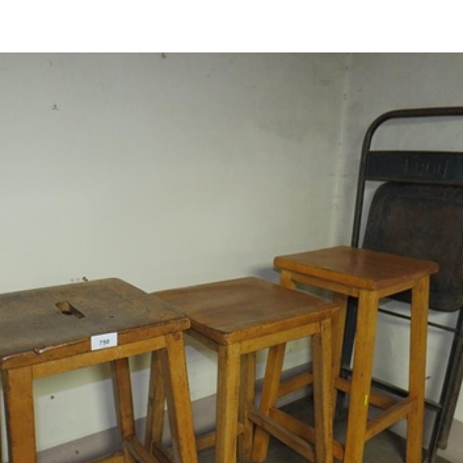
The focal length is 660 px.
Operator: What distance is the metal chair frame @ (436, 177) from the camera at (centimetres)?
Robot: It's about 169.2 cm away.
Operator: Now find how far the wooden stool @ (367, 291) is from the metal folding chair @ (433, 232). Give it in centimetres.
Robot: That's roughly 37.6 cm.
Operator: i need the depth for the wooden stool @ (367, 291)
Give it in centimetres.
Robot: About 143.4 cm from the camera.
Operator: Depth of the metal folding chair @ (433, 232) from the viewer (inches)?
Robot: I'd say 66.8 in.
